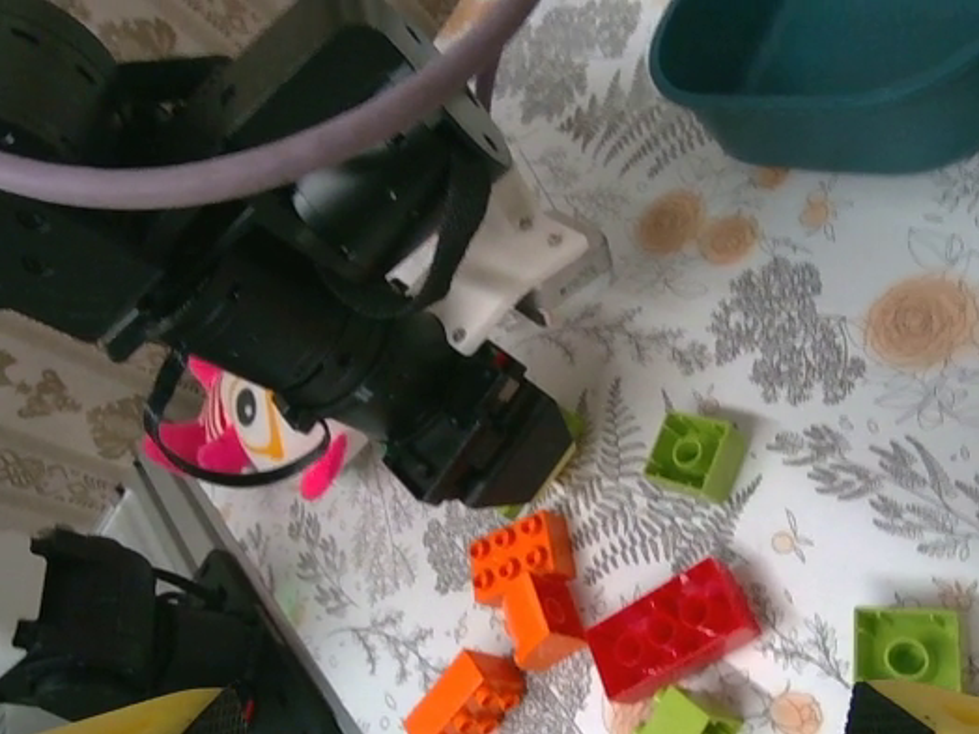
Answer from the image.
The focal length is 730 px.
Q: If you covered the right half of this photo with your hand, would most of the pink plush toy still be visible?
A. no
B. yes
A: B
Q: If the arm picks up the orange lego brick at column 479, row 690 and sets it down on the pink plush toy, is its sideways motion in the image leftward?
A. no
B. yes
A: B
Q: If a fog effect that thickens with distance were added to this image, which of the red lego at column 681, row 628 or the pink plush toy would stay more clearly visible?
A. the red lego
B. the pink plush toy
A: A
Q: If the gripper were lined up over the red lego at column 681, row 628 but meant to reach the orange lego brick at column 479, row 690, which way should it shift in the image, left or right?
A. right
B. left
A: B
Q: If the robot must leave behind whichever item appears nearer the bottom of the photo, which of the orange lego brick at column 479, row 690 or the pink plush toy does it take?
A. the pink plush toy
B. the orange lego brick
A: A
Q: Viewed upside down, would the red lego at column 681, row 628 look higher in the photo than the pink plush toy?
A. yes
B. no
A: A
